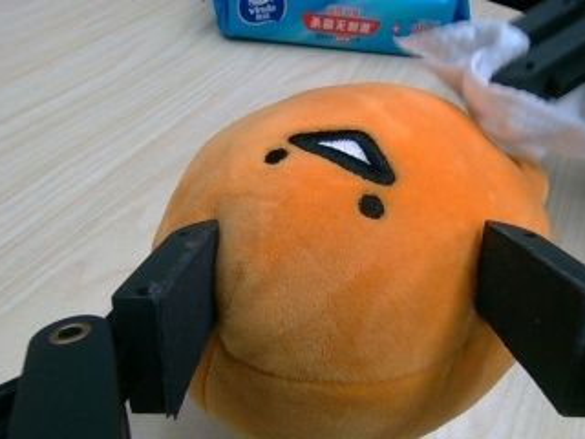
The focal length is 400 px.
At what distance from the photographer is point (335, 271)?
89 millimetres

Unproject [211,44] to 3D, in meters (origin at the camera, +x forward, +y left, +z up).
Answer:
(0.319, 0.064, 0.139)

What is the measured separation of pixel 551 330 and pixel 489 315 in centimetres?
1.9

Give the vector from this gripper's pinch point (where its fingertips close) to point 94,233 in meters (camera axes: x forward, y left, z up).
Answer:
(0.089, 0.114, 0.001)

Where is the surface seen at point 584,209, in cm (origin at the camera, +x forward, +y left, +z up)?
(23.7, -18.3, 0.6)

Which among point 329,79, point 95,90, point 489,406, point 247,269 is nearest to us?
point 247,269

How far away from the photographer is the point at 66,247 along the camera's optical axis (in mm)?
196

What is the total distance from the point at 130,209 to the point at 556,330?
198 millimetres

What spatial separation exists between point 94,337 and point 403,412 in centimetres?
6.4

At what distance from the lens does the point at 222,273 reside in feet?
0.283

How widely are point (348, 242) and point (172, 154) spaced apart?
174mm

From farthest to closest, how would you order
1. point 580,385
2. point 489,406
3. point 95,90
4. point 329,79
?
point 329,79 → point 95,90 → point 489,406 → point 580,385

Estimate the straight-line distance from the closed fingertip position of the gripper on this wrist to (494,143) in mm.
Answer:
60

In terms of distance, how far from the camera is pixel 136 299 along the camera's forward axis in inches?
2.48

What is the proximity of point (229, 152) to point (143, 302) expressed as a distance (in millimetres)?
48

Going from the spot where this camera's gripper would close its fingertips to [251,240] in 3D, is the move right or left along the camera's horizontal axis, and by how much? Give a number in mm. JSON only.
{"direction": "left", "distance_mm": 25}

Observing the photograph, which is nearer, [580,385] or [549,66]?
[580,385]

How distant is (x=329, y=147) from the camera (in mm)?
94

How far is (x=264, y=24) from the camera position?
0.309 meters

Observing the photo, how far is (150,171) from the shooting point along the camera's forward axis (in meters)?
0.231

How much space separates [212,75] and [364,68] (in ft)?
0.392

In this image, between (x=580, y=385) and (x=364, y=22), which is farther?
(x=364, y=22)

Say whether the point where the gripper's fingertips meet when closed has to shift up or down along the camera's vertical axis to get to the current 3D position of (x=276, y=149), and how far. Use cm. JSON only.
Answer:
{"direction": "up", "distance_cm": 2.5}

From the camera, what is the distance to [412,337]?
0.082 meters

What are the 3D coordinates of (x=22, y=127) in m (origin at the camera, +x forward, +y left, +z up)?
(0.245, 0.161, 0.055)

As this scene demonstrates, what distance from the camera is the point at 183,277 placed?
72 mm
